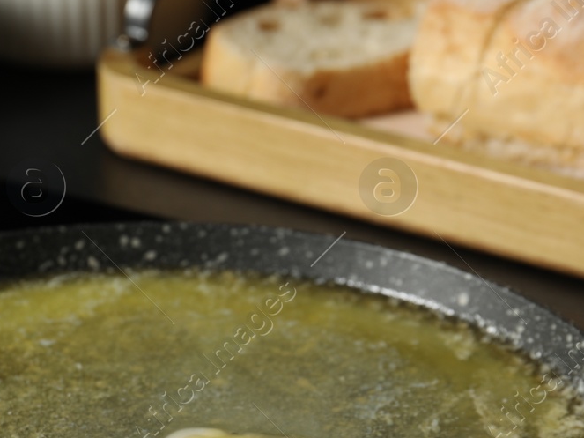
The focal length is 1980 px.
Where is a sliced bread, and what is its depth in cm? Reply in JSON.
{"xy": [315, 55], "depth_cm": 66.1}
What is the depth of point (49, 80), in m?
0.741
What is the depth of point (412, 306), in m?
0.541
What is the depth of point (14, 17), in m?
0.725
